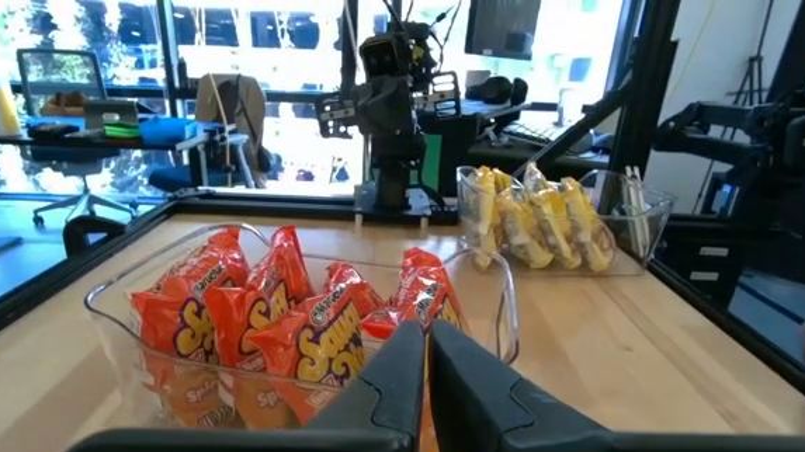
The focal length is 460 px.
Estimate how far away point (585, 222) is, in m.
0.580
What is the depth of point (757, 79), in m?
3.048
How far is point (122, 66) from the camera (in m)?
3.246
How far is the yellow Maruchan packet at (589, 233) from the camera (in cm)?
60.8
